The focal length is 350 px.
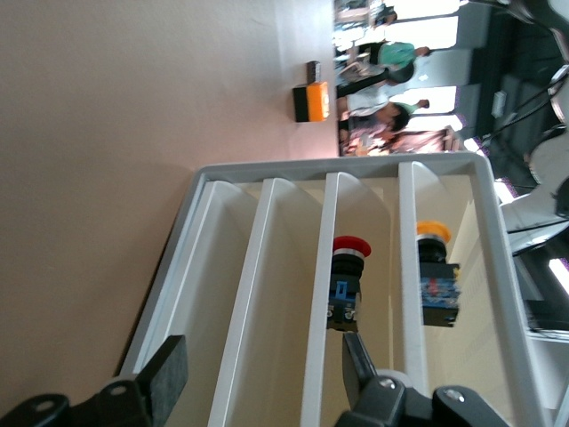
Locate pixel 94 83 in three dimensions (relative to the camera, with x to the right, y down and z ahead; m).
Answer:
(-0.138, -0.096, 0.245)

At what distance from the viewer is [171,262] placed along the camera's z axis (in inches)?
12.43

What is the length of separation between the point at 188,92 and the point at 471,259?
32.0 centimetres

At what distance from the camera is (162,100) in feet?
1.052

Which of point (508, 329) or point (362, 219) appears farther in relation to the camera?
point (362, 219)

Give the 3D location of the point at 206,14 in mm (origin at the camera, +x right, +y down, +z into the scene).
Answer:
(-94, -235, 397)

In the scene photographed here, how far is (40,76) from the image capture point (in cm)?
20.6

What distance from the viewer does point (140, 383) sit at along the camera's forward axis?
0.383ft

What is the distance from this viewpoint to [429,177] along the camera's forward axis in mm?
321

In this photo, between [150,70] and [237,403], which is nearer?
[237,403]

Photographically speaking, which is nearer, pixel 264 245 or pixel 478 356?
pixel 478 356

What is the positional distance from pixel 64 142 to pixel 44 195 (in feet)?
0.123

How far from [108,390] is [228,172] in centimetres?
27.3

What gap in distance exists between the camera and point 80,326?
237 millimetres

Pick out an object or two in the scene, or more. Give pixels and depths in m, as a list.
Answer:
- orange cube (312, 100): 0.758 m

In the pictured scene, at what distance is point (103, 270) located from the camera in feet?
0.841

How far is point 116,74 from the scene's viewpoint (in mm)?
264

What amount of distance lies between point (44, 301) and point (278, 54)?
1.965 feet
